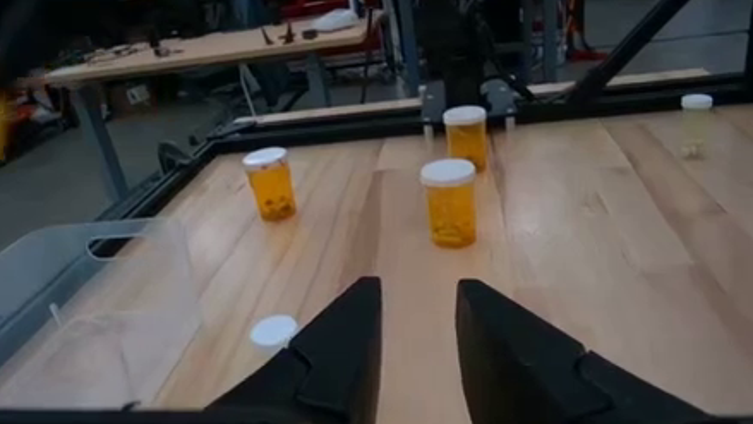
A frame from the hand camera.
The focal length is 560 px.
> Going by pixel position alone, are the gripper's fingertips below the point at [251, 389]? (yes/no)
No
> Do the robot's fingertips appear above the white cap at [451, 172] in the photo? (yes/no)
No
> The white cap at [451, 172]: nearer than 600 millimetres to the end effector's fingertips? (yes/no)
Yes
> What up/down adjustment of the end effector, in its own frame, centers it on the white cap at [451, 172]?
69 millimetres down
